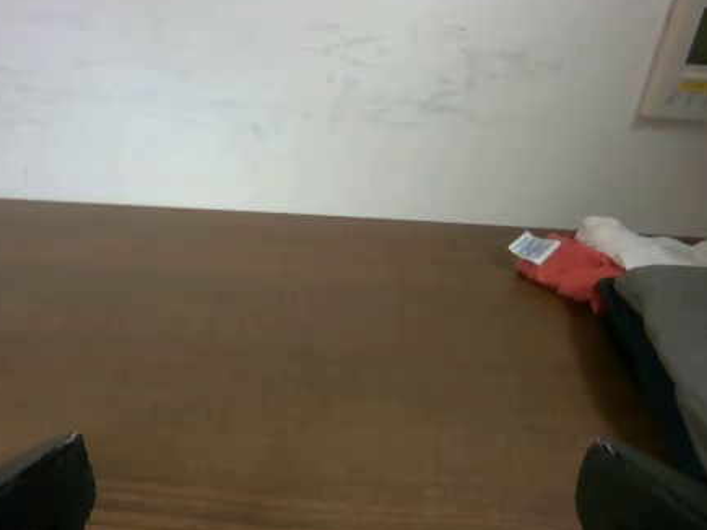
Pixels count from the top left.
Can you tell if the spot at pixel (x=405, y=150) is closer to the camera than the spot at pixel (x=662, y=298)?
nope
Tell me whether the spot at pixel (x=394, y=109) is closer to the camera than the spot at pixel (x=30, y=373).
nope
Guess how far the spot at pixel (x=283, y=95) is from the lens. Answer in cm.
56.7
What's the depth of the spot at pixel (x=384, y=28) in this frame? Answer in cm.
54.1
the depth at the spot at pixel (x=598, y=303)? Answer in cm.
46.8
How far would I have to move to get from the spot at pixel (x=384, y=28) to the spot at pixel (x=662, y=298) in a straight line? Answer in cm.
36.2
